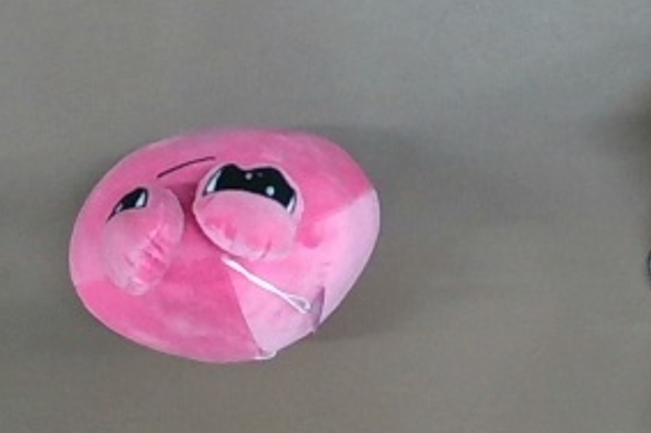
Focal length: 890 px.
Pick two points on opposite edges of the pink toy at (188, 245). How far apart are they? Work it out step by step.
Physical span ≈ 18.2 cm
Endpoints: (72, 245), (373, 245)
Span in the image = 373 − 72 = 301 px
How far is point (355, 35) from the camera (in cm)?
61.9
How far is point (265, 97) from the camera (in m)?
0.62
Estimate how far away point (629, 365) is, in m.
0.63
